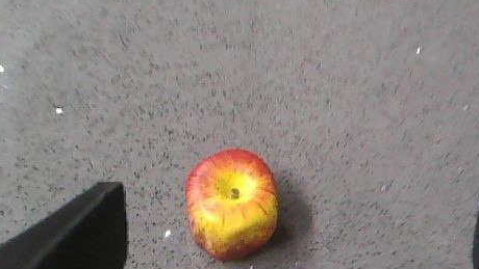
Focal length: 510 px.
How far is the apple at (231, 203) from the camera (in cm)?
35.9
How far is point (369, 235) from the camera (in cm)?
41.5
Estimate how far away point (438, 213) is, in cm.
43.6
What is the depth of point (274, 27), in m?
0.518
